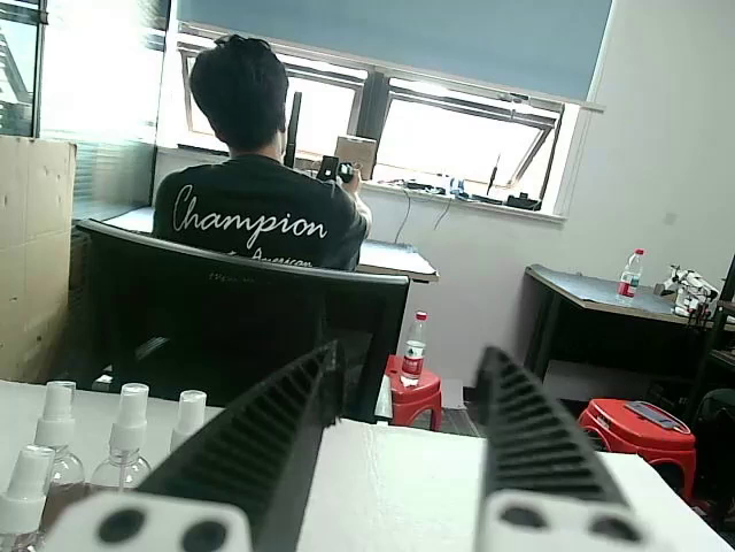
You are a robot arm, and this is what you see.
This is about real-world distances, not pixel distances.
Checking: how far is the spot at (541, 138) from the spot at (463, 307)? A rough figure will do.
82 centimeters

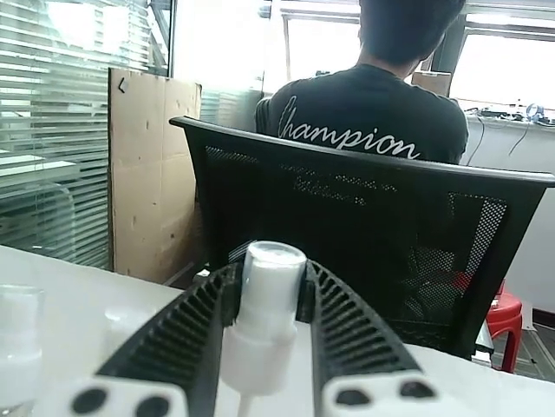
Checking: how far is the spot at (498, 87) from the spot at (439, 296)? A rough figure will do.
162 centimeters

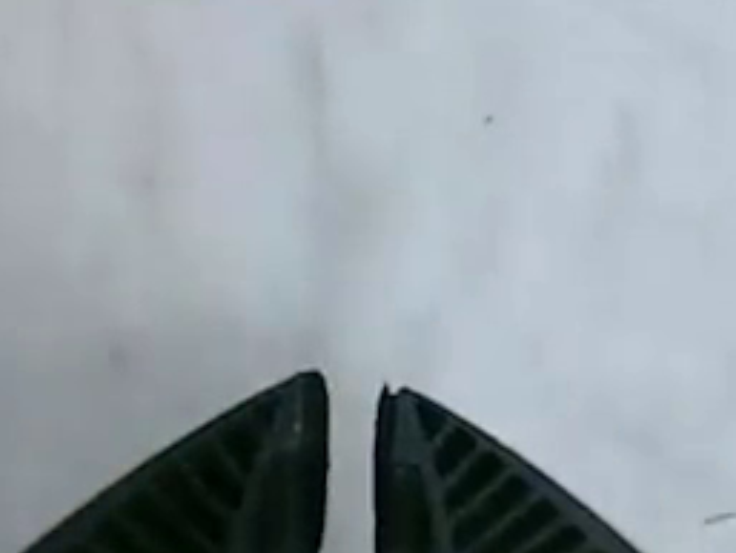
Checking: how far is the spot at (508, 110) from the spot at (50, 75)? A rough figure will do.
5 centimeters

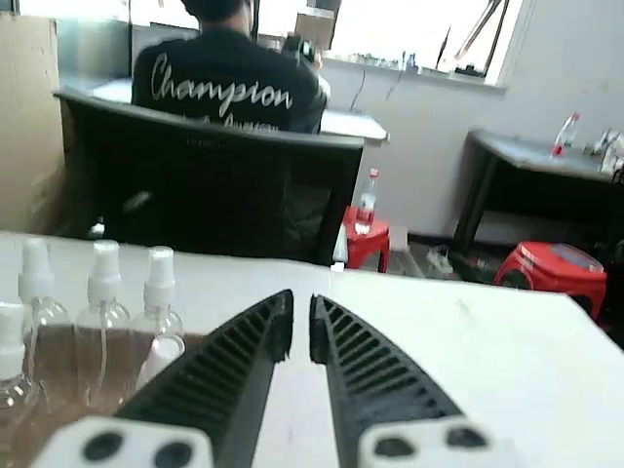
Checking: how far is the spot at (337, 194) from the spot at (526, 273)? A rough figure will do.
115 centimeters

